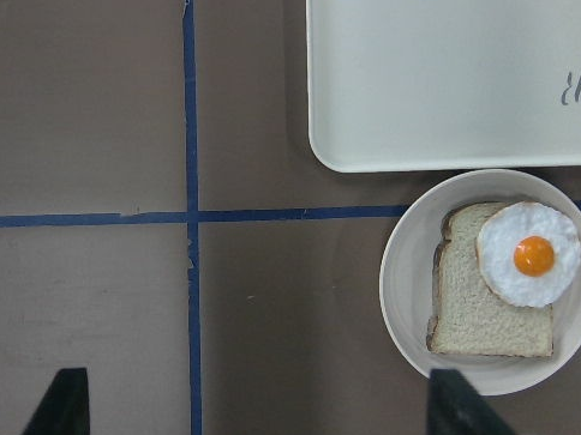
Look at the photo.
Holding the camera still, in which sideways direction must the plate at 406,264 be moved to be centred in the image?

left

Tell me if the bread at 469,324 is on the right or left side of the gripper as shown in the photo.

right

